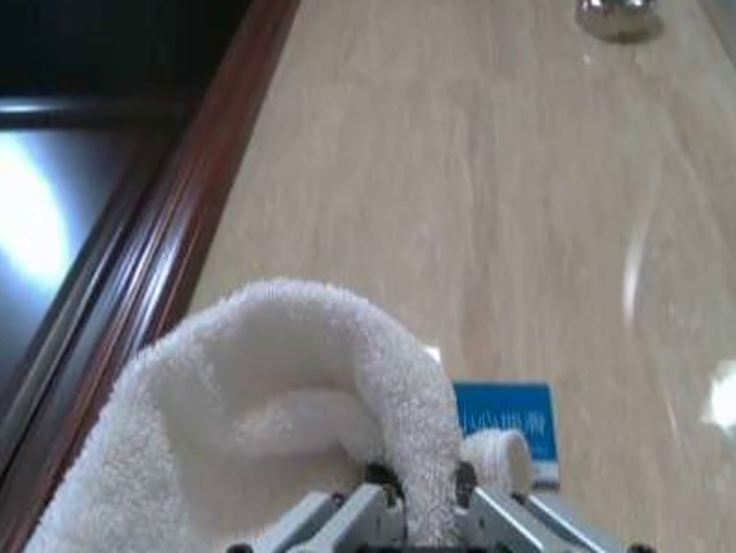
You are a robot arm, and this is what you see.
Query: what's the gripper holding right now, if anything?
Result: it's pinching a fold of a fluffy white towel.
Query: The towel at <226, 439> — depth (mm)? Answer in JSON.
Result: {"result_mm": 211}
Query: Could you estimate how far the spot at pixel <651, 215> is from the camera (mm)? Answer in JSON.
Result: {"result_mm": 509}
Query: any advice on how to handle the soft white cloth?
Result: keep a firm pinch on the fold and lift it slowly so it doesn't slip or drag against things nearby.
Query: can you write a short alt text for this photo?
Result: a robot gripper grasps a white towel near dark glossy wood trim and a shiny beige stone-look surface with a blue sign on it.
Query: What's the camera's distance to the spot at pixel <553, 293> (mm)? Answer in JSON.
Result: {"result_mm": 464}
